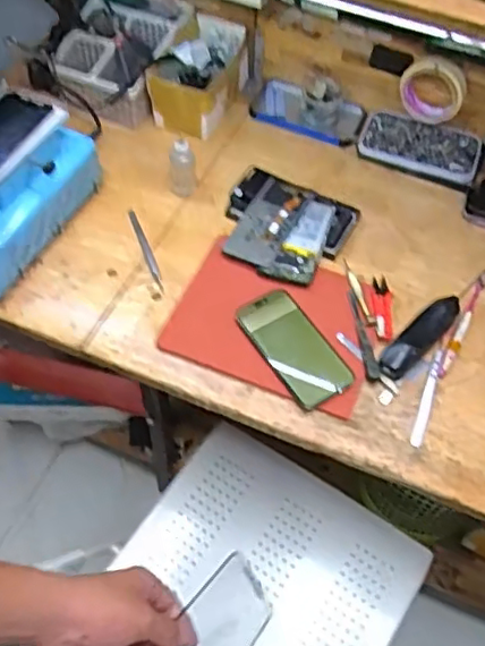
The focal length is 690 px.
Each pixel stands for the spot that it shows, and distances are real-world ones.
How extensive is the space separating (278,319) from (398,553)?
0.399m

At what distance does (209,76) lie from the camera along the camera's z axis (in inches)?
40.55

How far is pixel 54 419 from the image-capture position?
4.005 ft

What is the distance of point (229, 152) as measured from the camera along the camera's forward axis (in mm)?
1017

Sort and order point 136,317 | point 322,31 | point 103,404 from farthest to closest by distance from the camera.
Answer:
point 103,404
point 322,31
point 136,317

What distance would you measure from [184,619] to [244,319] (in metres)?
0.351

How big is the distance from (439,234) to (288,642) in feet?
1.925

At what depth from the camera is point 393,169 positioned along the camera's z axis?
1012 mm

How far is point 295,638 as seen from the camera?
3.081ft

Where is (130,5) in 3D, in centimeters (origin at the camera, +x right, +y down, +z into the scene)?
(-16.2, -46.3, 99.1)

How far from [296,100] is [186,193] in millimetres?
253

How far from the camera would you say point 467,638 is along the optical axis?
128.4cm

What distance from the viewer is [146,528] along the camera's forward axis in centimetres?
103.2

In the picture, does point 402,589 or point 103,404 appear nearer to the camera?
point 402,589

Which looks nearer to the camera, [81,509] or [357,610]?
[357,610]

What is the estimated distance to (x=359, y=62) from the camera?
3.280 ft

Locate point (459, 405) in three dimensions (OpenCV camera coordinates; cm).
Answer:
(25.4, 9.5, 80.1)

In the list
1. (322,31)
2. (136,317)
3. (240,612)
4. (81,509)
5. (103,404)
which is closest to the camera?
(240,612)

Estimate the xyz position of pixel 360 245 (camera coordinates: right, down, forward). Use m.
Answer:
(0.161, -0.105, 0.924)

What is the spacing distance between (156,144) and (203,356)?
1.172 ft

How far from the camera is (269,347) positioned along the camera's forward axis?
2.725ft

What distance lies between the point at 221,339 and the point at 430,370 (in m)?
0.253

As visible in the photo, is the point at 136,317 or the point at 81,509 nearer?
the point at 136,317
